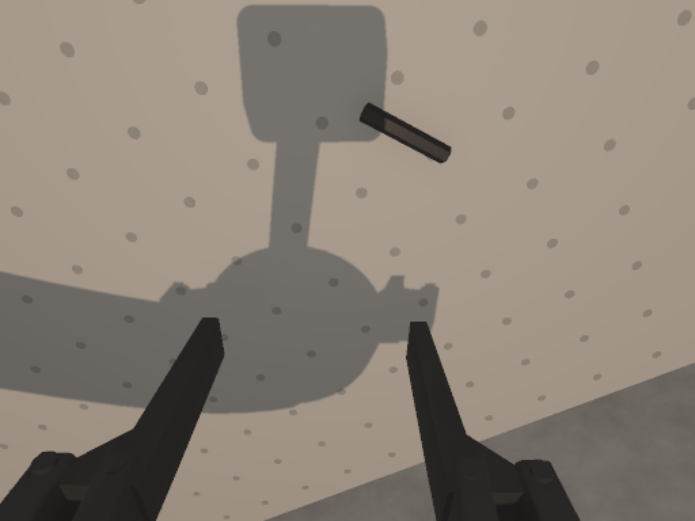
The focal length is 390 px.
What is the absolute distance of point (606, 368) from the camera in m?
0.20

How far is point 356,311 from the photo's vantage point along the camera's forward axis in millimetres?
178

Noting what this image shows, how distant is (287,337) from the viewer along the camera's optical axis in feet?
0.60

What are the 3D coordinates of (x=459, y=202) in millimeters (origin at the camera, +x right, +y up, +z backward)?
(44, 23, -154)

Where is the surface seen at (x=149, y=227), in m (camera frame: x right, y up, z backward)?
(-0.078, 0.013, -0.155)

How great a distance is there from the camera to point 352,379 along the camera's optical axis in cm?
19.8

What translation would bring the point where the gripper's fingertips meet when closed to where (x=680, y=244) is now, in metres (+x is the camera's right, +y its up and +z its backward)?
(0.153, 0.034, -0.031)

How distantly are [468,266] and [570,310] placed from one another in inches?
2.23

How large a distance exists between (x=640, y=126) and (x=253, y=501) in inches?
10.97

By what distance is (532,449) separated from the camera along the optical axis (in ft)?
1.74

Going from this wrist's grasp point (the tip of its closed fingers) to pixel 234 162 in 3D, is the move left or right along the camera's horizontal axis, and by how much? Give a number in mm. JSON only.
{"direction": "left", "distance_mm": 30}

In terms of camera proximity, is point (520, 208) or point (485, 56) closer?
point (485, 56)

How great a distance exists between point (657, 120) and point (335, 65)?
0.12m

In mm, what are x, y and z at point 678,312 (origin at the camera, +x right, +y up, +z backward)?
(156, -25, -184)

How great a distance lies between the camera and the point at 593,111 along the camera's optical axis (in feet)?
0.46

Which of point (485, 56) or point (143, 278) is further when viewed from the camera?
point (143, 278)

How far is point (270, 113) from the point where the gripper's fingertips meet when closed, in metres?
0.08

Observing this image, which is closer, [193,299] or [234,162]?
[234,162]

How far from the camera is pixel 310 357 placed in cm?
19.0

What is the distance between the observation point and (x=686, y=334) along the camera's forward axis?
191 millimetres

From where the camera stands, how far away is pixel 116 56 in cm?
12.7

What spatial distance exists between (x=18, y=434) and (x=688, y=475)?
60.9cm

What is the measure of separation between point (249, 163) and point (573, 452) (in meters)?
0.56

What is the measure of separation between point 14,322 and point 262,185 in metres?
0.13
